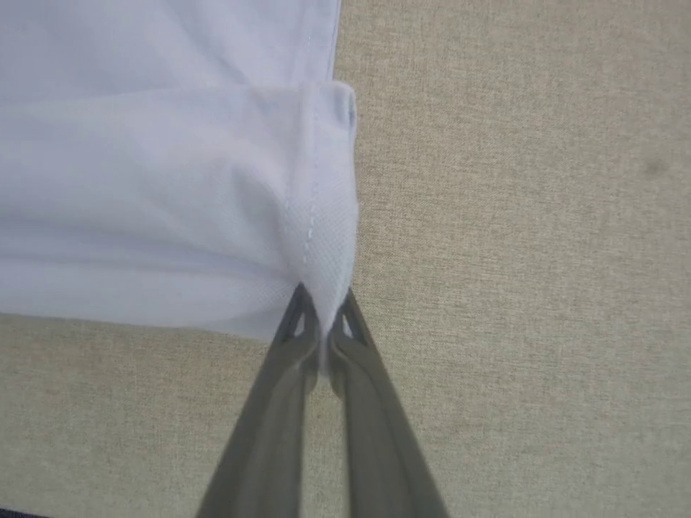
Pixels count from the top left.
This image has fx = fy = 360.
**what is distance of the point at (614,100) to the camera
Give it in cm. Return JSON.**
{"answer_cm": 19.0}

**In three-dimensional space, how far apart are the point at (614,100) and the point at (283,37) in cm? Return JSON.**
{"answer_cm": 17.0}

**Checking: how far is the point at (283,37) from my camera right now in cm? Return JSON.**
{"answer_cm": 16.9}

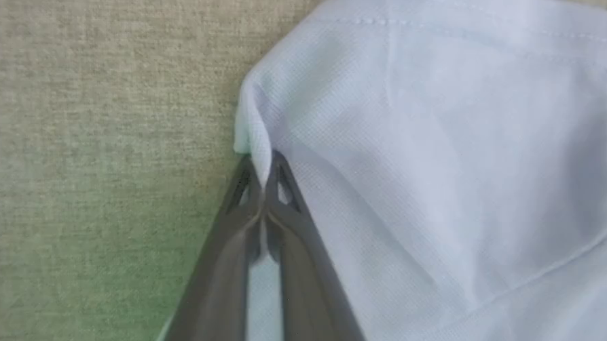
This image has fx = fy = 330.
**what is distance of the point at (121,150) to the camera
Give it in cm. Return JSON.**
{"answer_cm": 8.2}

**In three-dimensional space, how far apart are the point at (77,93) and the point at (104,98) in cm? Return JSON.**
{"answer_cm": 0.7}

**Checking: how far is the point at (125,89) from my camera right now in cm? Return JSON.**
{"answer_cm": 8.0}

